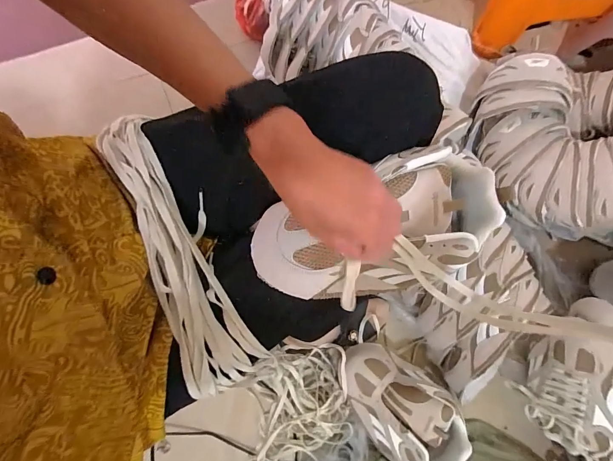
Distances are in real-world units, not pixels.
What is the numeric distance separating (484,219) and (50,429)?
40.2cm

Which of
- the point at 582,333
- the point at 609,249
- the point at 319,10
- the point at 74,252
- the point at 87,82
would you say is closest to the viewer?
the point at 74,252

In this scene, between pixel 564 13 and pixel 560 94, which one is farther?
pixel 564 13

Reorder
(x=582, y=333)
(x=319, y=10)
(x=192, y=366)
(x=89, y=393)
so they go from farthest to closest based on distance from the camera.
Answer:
(x=319, y=10) → (x=582, y=333) → (x=192, y=366) → (x=89, y=393)

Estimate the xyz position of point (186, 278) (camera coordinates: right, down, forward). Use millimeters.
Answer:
(-113, 45, 329)

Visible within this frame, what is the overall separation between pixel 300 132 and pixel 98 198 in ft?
0.700

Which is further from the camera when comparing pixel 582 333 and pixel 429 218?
pixel 582 333

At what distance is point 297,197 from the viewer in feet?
0.789

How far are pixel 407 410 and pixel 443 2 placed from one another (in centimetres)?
95.8

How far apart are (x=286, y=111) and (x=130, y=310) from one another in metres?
0.221

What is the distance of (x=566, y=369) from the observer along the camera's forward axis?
0.530m

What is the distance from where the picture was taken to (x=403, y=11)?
672mm

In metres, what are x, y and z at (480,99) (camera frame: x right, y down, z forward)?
(0.319, -0.240, 0.606)

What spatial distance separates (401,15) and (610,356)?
0.703m

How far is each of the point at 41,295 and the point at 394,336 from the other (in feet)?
1.934

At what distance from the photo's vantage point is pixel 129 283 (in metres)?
0.310

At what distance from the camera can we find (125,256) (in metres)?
0.308

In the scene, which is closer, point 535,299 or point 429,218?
point 429,218

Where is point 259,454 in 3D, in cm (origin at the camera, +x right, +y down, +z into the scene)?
(-8.5, 40.8, 62.3)

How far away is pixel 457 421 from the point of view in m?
0.579

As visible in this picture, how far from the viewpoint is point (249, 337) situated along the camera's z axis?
0.339m

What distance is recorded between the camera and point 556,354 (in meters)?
0.539

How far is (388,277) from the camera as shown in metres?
0.351
